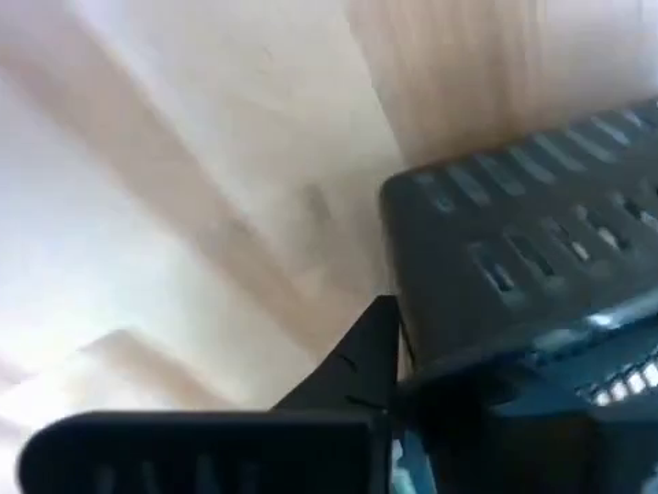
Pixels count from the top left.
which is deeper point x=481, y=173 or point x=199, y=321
Point x=199, y=321
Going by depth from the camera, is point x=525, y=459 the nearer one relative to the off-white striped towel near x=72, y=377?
No off-white striped towel visible
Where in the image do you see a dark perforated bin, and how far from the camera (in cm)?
x=576, y=262, 8 cm
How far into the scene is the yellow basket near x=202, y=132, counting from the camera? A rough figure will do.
Not in this picture
